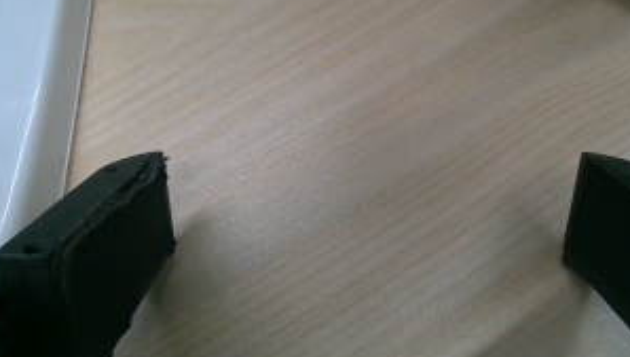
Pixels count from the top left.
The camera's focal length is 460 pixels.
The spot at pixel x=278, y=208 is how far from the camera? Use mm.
106 mm.

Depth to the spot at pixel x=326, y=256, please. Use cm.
10.2 cm.

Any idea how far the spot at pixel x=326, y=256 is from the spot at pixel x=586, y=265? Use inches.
2.0 in.

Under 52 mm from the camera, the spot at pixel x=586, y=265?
No.

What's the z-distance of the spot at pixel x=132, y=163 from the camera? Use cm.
8.4 cm.

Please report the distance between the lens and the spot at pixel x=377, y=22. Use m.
0.127 m.

